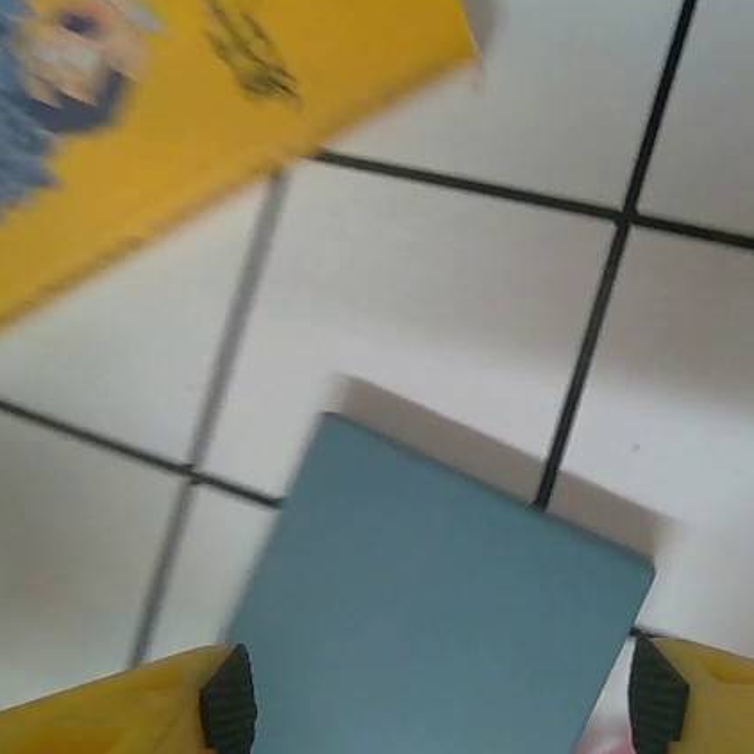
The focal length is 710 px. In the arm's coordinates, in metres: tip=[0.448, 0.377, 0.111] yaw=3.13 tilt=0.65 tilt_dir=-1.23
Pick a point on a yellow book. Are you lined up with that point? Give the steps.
Yellow book: at (41, 125)
Spot straight below the gripper: (522, 609)
Gap right in the image: about -0.141 m
Gap up in the image: about 0.144 m
Image right, in the arm's axes = (cos(yaw), sin(yaw)) = (cos(3.13), sin(3.13)) = (-1.000, 0.012)
Image up, in the arm's axes = (-sin(yaw), cos(yaw)) = (-0.012, -1.000)
Move = gap right * image right + gap up * image up = -0.141 * (-1.000, 0.012) + 0.144 * (-0.012, -1.000) = (0.139, -0.146) m
New position = tip + move = (0.448, 0.377) + (0.139, -0.146) = (0.587, 0.231) m
Length of the move = sqrt(0.139^2 + (-0.146)^2) = 0.202 m
Lined up (within 0.02 m)? 0.202 >= 0.02, so no
